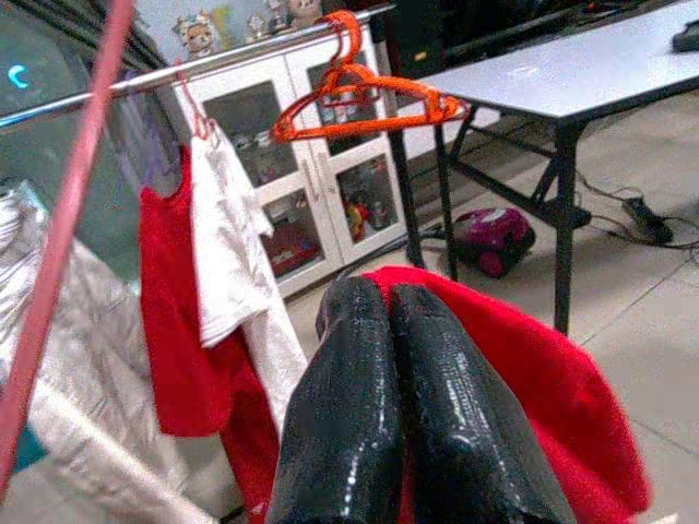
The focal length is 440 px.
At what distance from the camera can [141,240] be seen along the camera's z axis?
560 mm

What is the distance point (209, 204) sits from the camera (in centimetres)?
58.0

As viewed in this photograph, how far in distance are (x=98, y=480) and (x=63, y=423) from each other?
8.8 cm

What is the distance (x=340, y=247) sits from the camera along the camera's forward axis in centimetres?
152.1

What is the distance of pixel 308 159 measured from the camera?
137.6 centimetres

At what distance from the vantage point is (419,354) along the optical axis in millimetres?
70

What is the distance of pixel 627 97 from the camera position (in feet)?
2.200

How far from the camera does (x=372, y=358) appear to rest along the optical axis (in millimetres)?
65

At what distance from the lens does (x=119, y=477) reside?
1.777ft

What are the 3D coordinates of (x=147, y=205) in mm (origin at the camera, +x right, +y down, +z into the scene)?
(-259, -62, 574)

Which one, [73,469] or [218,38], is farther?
[218,38]

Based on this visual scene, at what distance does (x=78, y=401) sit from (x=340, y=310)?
60.2 cm

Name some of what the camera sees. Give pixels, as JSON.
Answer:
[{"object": "rail", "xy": [218, 66]}]

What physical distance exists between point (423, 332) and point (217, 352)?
0.582 m

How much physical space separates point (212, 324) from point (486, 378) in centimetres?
54.0

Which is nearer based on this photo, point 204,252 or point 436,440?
point 436,440

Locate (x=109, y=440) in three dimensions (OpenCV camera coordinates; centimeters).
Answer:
(-29.3, 23.1, 54.5)

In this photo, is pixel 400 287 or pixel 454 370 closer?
pixel 454 370
